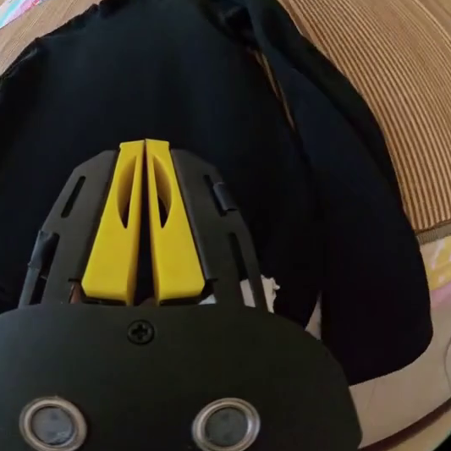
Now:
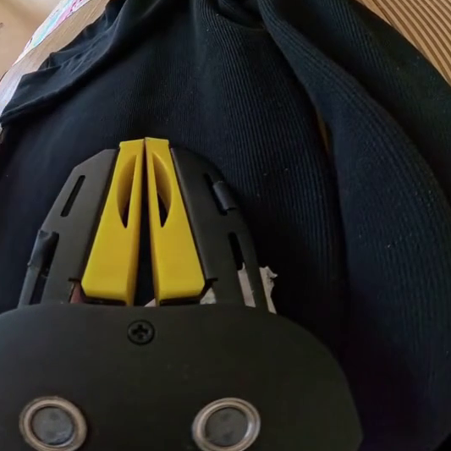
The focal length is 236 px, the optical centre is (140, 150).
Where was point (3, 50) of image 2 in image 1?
out of view
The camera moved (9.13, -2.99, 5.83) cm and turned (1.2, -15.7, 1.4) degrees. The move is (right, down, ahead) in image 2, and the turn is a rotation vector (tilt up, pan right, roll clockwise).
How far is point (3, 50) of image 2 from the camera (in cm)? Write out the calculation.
Same point in image 1: out of view, so can't triangulate
Estimated depth ≈ 165.5 cm
